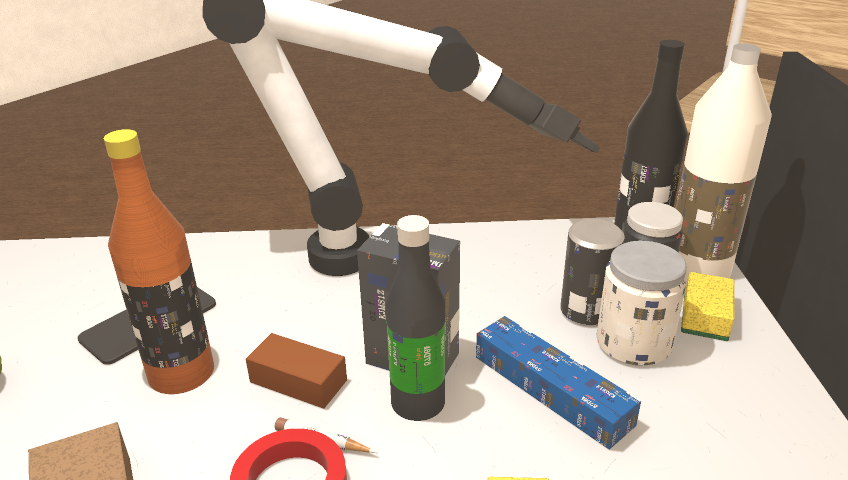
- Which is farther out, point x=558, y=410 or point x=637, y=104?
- Point x=637, y=104.
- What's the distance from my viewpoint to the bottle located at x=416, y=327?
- 73 cm.
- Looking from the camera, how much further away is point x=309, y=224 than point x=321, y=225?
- 136 cm.
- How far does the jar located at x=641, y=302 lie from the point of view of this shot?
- 81 cm.
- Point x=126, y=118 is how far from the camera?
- 308 cm.
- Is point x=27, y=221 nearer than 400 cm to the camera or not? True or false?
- True.
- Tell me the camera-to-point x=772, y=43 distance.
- 201 cm.
